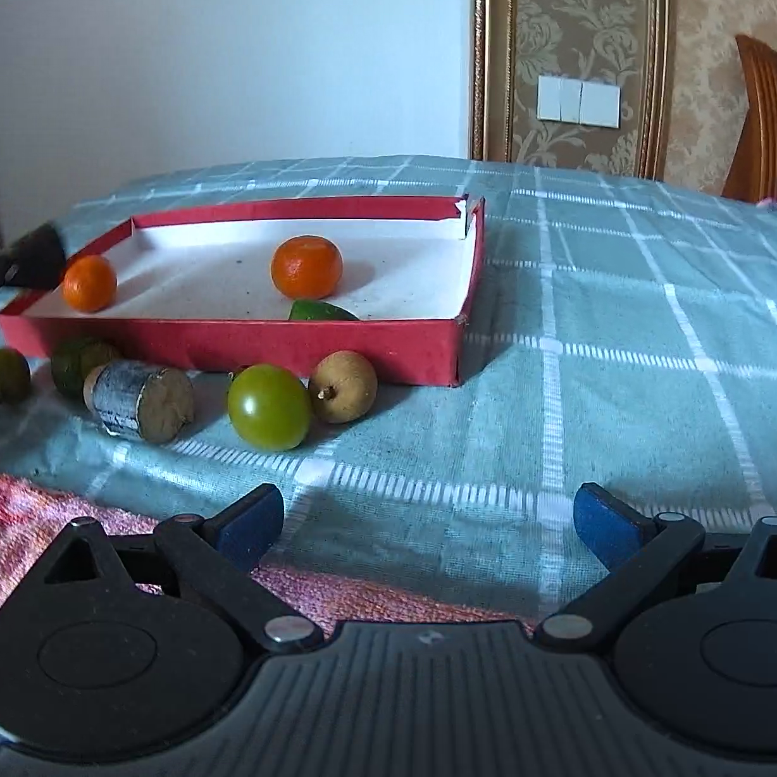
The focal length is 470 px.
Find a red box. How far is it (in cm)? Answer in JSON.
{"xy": [200, 301], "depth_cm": 28.5}
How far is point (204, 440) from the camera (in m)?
0.184
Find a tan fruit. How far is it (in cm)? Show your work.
Pixel: (344, 381)
Endpoints: (332, 354), (353, 419)
Size in the image = sqrt((353 - 332)^2 + (419 - 354)^2) = 68 px
Real size: about 2.8 cm
Depth = focal length * real size / size in the image = 470 * 2.8 / 68 = 19.4 cm
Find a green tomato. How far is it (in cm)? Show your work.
Pixel: (267, 398)
Endpoints: (268, 364), (268, 450)
Size in the image = 450 - 364 = 86 px
Real size: about 3.2 cm
Depth = focal length * real size / size in the image = 470 * 3.2 / 86 = 17.5 cm
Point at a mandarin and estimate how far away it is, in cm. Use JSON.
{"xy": [305, 269], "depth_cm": 26.2}
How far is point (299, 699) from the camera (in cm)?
4.2
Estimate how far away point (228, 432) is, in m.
0.189
